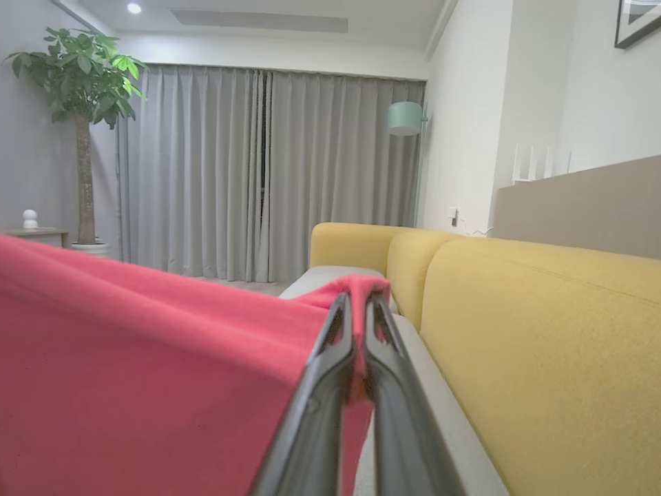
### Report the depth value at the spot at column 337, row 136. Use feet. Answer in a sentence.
The spot at column 337, row 136 lies at roughly 11.1 feet from the camera.

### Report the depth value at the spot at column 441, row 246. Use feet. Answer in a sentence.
The spot at column 441, row 246 lies at roughly 4.2 feet from the camera.

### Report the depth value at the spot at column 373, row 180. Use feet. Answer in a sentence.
The spot at column 373, row 180 lies at roughly 11.1 feet from the camera.

